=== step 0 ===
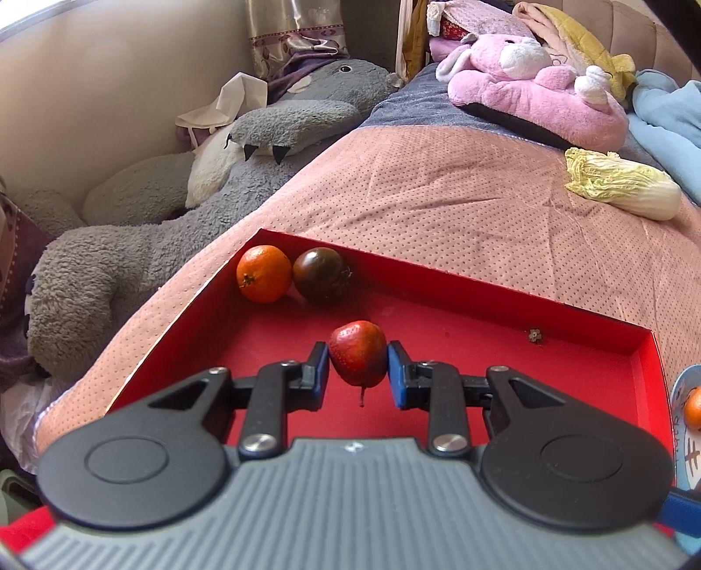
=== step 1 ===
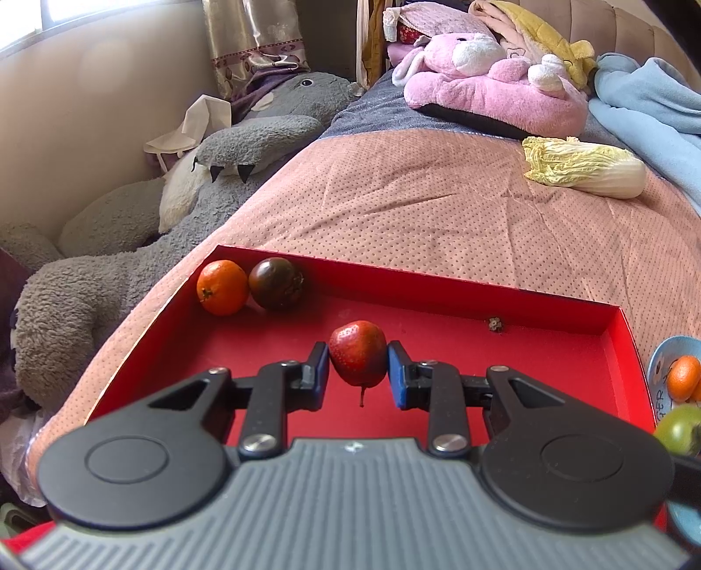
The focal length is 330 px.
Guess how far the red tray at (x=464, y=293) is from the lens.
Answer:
221 millimeters.
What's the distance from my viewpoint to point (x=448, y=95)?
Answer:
496 millimeters.
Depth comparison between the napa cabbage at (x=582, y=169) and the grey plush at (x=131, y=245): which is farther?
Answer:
The grey plush.
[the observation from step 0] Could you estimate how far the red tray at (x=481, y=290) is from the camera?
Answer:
213 millimeters.
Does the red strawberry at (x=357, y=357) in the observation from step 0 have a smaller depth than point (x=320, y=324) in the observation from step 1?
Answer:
Yes.
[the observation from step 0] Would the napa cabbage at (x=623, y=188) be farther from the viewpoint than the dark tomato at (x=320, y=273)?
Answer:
Yes.
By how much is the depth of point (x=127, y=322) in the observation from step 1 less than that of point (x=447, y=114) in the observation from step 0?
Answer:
292 millimeters.
